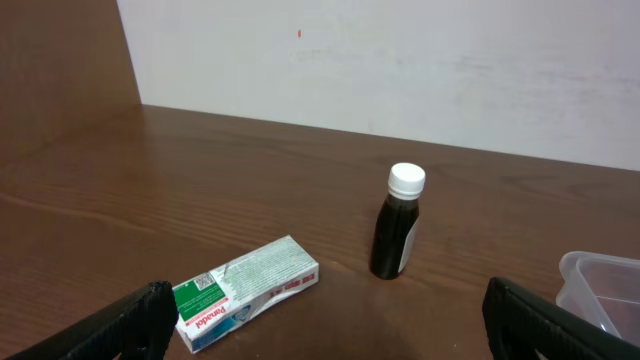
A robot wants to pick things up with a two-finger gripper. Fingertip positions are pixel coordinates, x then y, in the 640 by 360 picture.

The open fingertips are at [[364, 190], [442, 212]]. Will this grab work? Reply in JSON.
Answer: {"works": true}

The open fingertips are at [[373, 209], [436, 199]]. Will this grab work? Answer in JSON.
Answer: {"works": true}

